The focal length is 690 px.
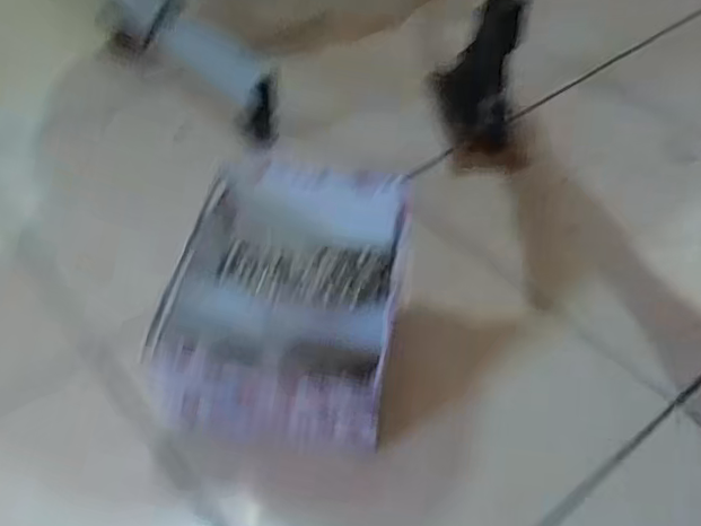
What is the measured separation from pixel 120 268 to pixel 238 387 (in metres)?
0.433

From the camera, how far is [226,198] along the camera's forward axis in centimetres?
73.1

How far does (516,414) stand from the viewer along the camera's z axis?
26.03 inches

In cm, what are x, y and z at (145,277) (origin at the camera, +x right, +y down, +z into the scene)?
(-29.1, 2.0, 95.8)

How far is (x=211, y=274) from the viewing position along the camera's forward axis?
0.718 m

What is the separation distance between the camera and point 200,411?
60.6cm

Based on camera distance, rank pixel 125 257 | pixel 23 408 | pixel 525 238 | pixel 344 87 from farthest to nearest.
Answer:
pixel 344 87 → pixel 125 257 → pixel 525 238 → pixel 23 408

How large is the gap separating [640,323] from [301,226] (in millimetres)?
372

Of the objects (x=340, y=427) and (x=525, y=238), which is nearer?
(x=340, y=427)

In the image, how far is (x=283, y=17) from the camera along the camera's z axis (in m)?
1.395

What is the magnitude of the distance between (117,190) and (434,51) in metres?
0.753

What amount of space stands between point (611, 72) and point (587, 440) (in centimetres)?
62.5

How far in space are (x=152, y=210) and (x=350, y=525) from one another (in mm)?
619

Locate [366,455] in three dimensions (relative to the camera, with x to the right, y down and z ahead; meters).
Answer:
(0.014, 0.173, 0.615)

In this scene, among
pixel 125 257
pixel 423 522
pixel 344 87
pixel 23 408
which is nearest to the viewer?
pixel 423 522

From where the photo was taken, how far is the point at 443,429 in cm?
64.5

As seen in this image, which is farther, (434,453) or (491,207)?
(491,207)

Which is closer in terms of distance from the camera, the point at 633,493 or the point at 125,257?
the point at 633,493

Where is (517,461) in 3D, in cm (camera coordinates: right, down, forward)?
(15.0, 17.9, 62.4)

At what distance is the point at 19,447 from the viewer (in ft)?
2.189

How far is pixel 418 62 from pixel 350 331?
3.168 ft

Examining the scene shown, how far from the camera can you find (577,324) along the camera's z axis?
72.8 cm

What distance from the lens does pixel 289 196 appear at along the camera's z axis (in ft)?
2.398
